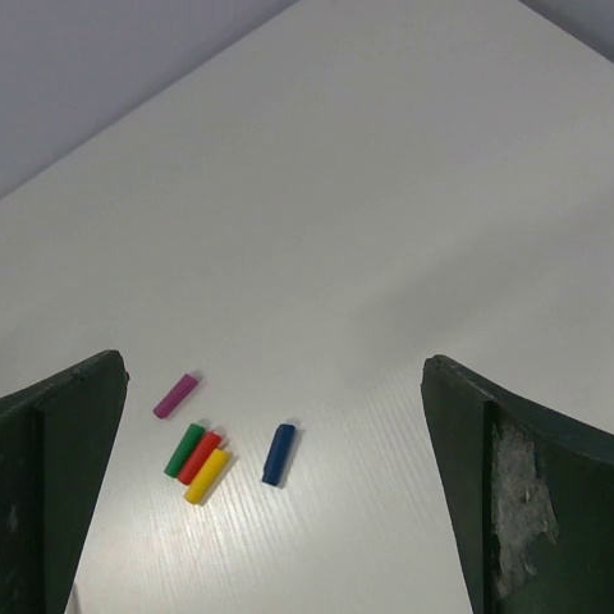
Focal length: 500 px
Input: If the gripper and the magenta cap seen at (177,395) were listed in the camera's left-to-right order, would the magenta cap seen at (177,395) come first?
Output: yes
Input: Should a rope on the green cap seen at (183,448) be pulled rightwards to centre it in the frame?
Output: yes
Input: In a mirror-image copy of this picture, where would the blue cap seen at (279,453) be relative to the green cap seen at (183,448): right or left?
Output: left
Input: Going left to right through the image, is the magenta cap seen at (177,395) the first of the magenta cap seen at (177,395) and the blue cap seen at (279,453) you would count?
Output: yes
